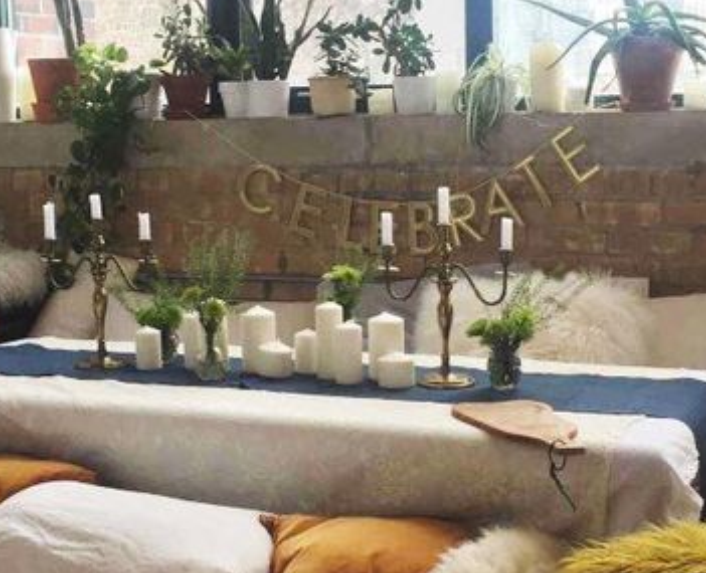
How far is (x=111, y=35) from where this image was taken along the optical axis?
17.2ft

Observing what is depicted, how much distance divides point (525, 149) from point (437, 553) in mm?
1893

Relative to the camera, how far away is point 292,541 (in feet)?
9.31

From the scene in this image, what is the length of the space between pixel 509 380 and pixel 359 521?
21.9 inches

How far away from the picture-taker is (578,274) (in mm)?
4087

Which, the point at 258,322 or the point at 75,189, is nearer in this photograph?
the point at 258,322

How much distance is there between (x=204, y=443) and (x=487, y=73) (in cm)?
180

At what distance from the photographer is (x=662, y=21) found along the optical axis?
416cm

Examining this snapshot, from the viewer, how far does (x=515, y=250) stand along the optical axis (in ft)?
14.3

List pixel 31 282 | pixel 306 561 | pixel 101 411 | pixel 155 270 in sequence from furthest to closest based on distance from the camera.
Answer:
pixel 31 282, pixel 155 270, pixel 101 411, pixel 306 561

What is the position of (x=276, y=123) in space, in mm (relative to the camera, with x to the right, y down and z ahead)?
(-273, -583, 4645)

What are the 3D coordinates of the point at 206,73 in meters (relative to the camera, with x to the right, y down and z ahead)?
(-0.54, -0.79, 4.81)

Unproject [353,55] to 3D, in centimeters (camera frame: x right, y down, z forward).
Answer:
(0, -83, 462)

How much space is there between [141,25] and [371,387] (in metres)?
2.46

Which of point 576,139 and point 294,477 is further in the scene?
point 576,139

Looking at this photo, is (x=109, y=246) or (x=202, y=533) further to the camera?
(x=109, y=246)

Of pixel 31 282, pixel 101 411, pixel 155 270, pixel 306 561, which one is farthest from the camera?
pixel 31 282

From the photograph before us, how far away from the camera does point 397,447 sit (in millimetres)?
2888

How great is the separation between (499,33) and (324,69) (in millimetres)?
635

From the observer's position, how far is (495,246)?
14.3 ft

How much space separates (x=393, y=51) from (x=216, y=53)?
70 centimetres

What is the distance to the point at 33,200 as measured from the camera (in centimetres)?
514

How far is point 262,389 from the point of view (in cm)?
330
